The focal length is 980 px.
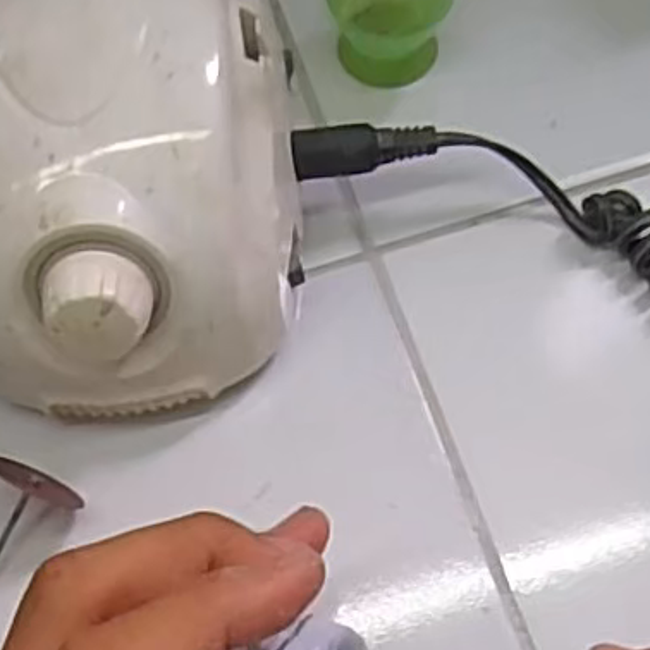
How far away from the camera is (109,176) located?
0.845ft

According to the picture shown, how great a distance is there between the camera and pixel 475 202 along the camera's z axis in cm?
33.7

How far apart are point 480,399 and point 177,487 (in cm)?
9.6

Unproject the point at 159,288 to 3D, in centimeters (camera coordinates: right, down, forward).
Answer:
(-4.5, -1.0, 26.6)

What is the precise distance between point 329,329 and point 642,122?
133 millimetres

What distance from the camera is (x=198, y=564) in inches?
8.07

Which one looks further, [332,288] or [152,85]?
[332,288]

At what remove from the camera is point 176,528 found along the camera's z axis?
0.682 ft

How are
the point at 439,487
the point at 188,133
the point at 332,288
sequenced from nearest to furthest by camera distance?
the point at 188,133 → the point at 439,487 → the point at 332,288

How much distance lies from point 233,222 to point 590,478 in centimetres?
12.9

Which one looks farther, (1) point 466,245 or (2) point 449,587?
(1) point 466,245

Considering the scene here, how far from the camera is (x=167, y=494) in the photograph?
0.291 meters

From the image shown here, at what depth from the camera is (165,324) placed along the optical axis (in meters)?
0.276

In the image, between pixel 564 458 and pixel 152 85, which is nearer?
pixel 152 85

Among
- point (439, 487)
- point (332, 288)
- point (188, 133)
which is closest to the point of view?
point (188, 133)

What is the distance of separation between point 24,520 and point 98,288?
8.2 centimetres

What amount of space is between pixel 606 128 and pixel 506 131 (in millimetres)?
34

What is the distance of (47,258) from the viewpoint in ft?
0.845

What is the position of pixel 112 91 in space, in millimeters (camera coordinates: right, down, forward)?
(-56, -61, 263)

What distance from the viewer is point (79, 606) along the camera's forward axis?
7.57 inches

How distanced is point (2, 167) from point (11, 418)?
0.281ft

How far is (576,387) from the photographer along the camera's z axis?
0.303m

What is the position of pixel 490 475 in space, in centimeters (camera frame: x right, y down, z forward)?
(5.0, 4.5, 29.4)
